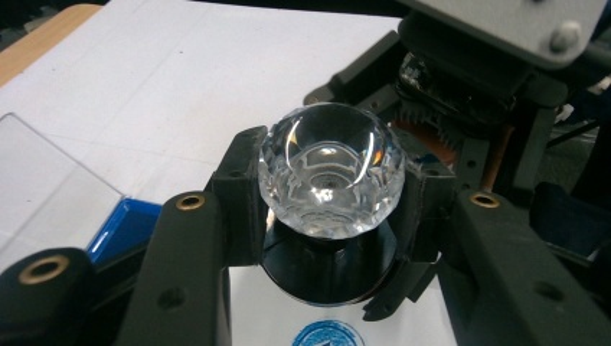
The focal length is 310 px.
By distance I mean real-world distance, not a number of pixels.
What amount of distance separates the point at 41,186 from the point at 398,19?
430 mm

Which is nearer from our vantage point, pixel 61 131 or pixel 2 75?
pixel 61 131

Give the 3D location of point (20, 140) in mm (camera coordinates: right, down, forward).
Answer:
(-165, -19, 180)

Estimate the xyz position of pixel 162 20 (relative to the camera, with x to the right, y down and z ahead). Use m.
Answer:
(-0.196, -0.207, 0.422)

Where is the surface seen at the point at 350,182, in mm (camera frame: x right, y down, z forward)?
(11, 2, 80)

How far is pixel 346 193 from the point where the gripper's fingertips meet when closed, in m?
0.030

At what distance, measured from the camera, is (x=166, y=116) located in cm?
30.9

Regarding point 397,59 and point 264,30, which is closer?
point 397,59

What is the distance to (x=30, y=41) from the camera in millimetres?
431

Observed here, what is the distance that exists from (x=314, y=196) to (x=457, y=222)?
0.111ft

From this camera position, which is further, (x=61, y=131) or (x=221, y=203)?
(x=61, y=131)

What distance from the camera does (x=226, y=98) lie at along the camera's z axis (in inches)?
12.69

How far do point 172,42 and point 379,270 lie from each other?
39.8 cm

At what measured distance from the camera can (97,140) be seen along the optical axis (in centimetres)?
29.1

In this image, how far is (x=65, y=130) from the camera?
0.300 metres

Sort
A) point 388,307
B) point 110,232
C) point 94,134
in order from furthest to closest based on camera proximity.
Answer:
point 94,134 → point 110,232 → point 388,307

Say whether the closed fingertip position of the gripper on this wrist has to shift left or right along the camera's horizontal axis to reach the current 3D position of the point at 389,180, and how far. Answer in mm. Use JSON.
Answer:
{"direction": "right", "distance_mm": 17}

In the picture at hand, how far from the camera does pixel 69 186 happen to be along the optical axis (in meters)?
0.259

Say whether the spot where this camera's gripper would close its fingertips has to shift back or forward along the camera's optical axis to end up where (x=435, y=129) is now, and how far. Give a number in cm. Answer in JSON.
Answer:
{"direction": "forward", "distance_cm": 4.1}

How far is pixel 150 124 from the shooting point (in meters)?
0.302

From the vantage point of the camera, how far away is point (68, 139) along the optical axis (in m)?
0.293

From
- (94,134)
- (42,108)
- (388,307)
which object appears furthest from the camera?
(42,108)

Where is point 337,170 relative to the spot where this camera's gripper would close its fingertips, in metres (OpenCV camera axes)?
(0.004, 0.004, -0.026)

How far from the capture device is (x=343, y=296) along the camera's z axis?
9.8 centimetres

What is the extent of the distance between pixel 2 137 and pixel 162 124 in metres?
0.135

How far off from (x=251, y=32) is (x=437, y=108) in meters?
0.330

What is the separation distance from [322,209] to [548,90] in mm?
109
